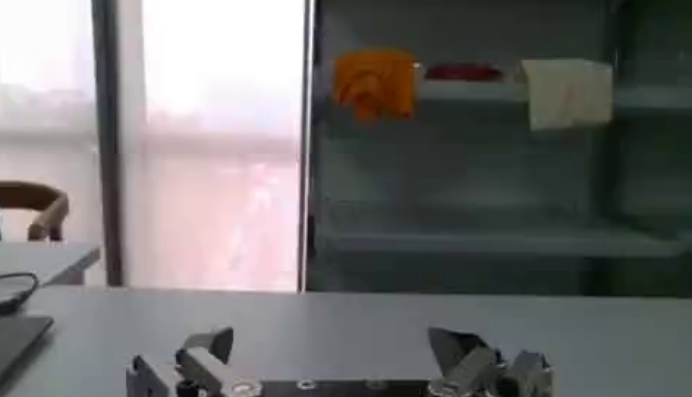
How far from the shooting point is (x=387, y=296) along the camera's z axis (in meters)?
0.612

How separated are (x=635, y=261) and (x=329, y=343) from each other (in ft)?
4.637

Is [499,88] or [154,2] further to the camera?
[154,2]

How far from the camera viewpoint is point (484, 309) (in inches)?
23.13

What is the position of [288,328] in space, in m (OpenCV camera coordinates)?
(-0.062, 0.138, 0.503)

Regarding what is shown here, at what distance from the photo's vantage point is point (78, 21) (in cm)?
160.4

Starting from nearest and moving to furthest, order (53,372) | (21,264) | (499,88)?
(53,372), (21,264), (499,88)

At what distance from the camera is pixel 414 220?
4.342 ft

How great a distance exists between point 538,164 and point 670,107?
0.401 meters

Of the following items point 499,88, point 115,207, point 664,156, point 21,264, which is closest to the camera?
point 21,264

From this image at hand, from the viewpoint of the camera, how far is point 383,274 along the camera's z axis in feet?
5.078

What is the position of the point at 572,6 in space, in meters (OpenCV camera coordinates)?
(0.674, -0.574, 1.530)

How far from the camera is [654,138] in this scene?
5.072 feet

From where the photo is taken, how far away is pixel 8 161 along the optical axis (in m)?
1.661

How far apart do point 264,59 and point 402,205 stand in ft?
2.235

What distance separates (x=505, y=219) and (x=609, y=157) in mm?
447

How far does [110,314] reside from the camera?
1.654ft

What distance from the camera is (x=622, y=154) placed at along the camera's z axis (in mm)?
1563

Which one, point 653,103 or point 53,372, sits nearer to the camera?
point 53,372

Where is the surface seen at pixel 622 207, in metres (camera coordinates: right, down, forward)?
(0.854, 0.030, 1.576)

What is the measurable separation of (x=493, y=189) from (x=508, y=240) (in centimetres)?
41.3

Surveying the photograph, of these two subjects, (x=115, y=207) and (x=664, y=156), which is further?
(x=115, y=207)

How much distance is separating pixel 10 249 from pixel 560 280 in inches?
59.98
